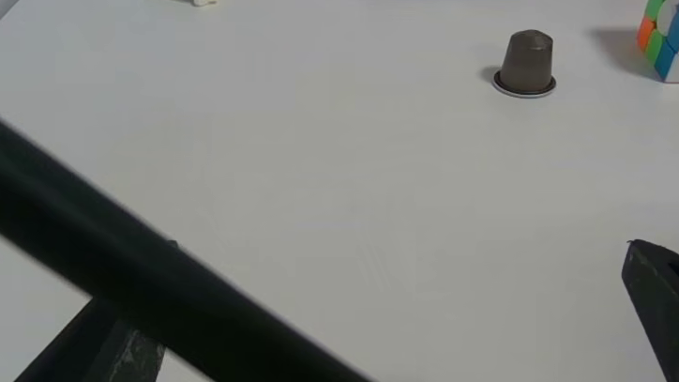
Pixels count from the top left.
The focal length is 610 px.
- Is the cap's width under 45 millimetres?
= yes
